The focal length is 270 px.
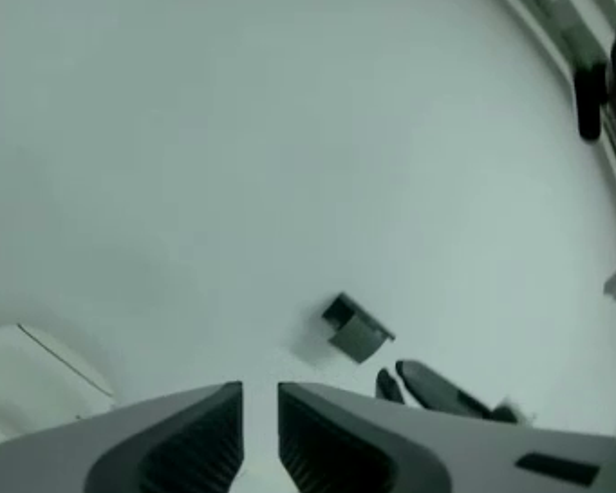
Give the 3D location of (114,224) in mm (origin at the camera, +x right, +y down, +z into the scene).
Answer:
(-531, -66, 639)

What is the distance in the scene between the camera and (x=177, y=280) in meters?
0.689

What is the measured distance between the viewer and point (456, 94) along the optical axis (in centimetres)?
86.1

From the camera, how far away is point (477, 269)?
910 mm

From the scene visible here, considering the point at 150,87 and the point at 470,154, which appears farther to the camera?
the point at 470,154

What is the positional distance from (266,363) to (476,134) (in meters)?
1.047

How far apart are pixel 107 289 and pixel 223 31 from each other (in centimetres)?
84.1

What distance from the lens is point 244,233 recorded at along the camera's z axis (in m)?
0.730

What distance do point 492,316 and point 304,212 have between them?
819 millimetres

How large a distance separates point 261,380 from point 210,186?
588mm

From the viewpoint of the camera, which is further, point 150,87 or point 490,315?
point 490,315

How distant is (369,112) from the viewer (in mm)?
796

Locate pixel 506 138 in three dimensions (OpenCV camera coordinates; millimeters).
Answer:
(768, -414, 918)

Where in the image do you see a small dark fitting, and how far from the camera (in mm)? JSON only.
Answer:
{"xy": [356, 327], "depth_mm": 722}

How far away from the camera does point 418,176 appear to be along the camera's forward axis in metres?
0.839

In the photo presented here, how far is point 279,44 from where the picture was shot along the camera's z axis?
2.369 ft

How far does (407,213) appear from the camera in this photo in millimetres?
838
